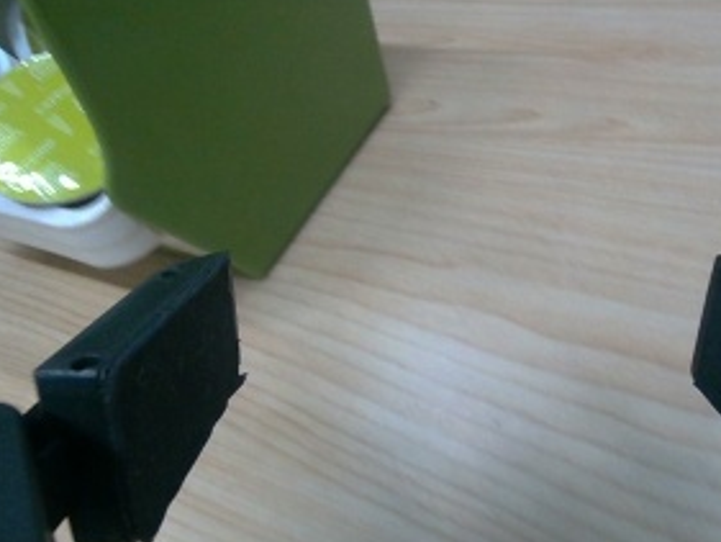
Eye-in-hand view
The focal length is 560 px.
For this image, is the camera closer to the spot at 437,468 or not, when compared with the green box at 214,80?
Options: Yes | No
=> Yes
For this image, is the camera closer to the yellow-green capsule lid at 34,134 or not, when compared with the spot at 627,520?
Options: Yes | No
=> No
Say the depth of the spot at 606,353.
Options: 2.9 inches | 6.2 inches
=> 6.2 inches
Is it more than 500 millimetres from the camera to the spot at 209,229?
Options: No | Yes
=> No
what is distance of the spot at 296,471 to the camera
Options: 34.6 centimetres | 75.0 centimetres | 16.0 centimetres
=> 16.0 centimetres
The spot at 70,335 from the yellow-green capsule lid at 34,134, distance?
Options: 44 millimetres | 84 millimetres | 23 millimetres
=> 84 millimetres
